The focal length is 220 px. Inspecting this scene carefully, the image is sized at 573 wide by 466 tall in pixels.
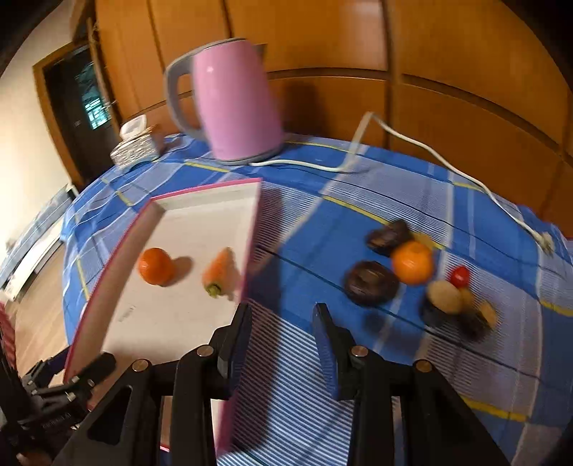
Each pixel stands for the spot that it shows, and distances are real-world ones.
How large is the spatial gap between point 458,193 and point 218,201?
1.213ft

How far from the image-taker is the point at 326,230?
0.240 m

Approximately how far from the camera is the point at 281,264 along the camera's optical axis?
216 mm

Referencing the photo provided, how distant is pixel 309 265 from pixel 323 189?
128mm

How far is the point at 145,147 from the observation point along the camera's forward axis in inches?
21.11

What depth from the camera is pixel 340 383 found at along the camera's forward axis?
0.064 meters

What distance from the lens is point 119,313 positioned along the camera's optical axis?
19.3cm

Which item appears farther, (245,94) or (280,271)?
(245,94)

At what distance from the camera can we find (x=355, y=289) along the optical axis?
17.0 centimetres

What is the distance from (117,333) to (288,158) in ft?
1.219

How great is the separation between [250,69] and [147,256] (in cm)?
32.2

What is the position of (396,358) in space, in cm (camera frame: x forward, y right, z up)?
(14.1, 9.0, -8.6)

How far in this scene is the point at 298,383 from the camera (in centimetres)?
13.9

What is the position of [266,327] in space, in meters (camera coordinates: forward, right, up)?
(0.173, -0.012, -0.064)

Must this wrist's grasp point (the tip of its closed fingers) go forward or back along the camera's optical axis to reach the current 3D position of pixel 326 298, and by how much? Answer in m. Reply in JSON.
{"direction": "forward", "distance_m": 0.057}

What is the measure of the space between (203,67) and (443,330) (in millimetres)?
473

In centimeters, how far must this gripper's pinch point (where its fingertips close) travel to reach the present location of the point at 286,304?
5.9

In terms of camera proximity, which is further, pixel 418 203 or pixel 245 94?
pixel 245 94

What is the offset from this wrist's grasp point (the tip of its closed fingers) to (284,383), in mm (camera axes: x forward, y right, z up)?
(11, 1, -61)

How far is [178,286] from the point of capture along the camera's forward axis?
0.209 meters

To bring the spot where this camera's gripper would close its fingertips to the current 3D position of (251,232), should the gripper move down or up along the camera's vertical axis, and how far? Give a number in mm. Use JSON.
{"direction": "up", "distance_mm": 52}

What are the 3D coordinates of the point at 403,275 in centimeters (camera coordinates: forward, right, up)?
(17.5, 10.9, -2.3)

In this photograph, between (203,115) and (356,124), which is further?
(356,124)

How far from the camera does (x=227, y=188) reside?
283mm

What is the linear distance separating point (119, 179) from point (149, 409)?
73.7cm

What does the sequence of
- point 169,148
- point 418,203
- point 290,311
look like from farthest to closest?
1. point 169,148
2. point 418,203
3. point 290,311

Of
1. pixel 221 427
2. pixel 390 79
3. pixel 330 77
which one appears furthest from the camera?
pixel 330 77
